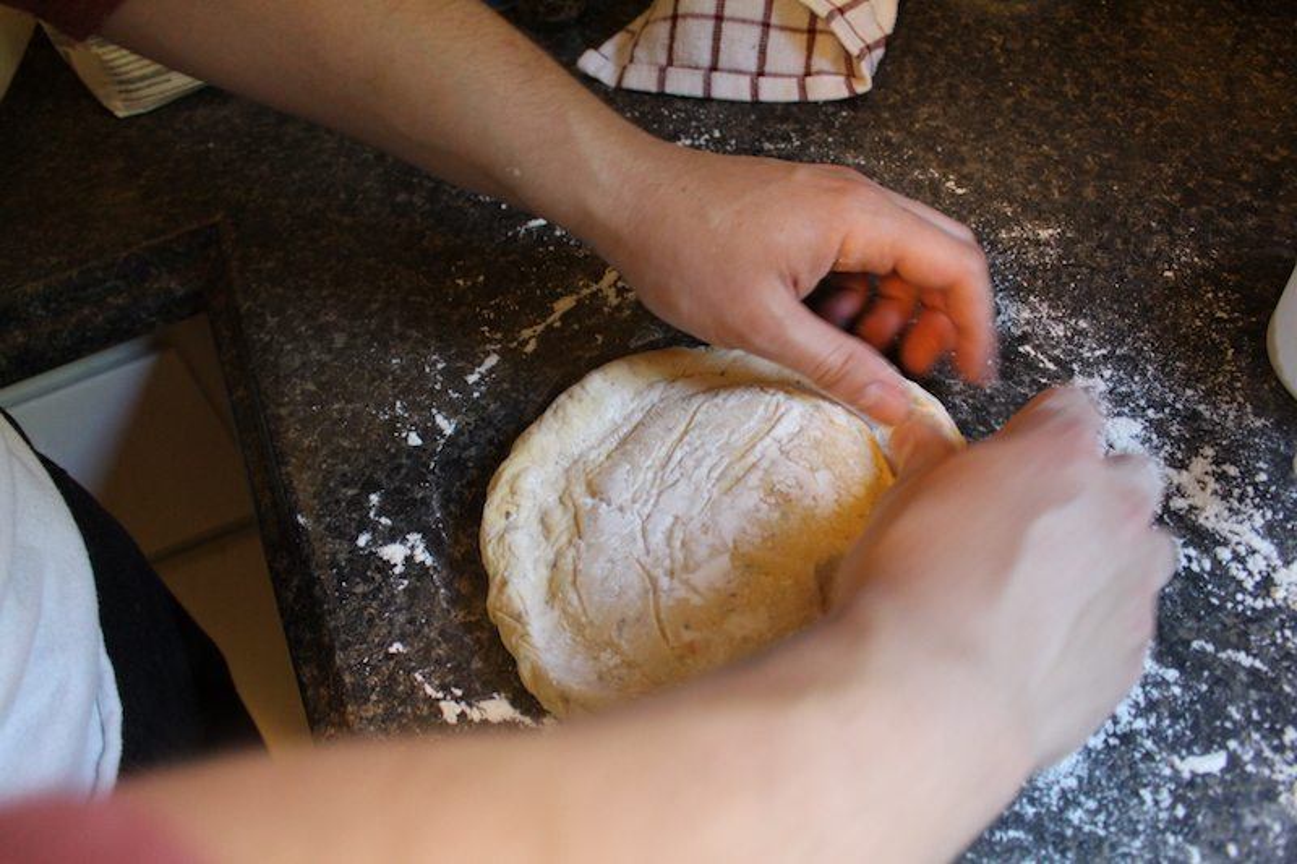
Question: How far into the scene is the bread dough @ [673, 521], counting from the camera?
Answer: 653 mm.

